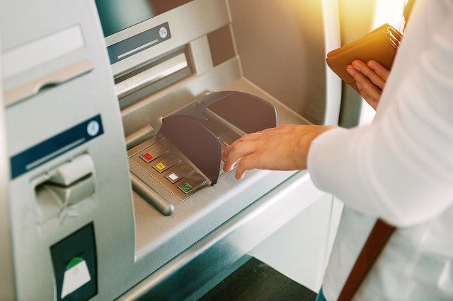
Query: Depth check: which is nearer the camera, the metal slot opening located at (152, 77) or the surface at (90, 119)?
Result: The surface at (90, 119)
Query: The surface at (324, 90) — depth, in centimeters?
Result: Roughly 166.1 cm
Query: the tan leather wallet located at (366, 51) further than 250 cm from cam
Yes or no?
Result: No
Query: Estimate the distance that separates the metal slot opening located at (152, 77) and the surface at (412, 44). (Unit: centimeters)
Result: Roughly 61.0 cm
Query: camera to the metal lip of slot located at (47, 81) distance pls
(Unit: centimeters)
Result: Roughly 113.3 cm
